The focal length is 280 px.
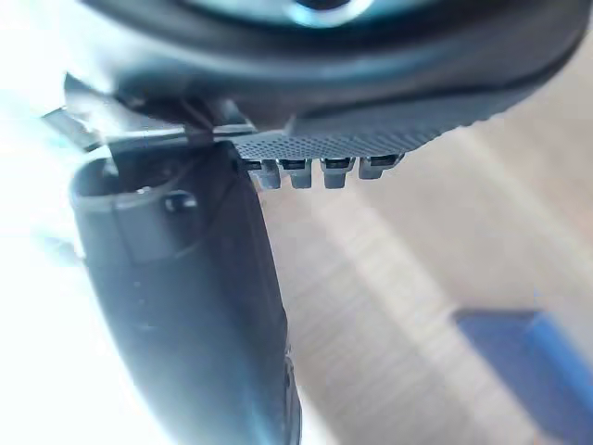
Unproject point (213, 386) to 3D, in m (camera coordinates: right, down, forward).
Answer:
(-0.021, 0.037, 0.065)

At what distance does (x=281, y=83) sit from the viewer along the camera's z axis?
0.046m

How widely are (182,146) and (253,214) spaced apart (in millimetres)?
23

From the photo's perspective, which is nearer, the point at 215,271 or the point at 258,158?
the point at 215,271

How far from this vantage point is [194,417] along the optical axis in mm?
66

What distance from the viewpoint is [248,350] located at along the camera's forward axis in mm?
67

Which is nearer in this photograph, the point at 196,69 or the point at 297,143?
the point at 196,69

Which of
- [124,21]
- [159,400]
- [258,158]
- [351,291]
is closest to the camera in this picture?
[124,21]

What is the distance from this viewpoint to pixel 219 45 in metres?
0.040

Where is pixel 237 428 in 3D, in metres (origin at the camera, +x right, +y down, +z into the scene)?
(-0.017, 0.052, 0.072)

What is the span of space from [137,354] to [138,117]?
0.047 metres

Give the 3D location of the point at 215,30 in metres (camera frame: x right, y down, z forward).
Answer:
(-0.012, -0.028, 0.039)

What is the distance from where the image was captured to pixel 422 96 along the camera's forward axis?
0.049m

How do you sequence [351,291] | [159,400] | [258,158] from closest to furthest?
[159,400] < [258,158] < [351,291]

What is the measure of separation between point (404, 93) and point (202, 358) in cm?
6.7

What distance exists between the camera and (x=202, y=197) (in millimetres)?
52

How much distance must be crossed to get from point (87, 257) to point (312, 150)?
58 mm

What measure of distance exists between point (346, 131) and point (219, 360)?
59 millimetres

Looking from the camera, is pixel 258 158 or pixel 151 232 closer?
pixel 151 232

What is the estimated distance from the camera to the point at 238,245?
0.204 ft

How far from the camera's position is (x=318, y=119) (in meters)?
0.055

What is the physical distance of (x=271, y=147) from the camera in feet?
0.243
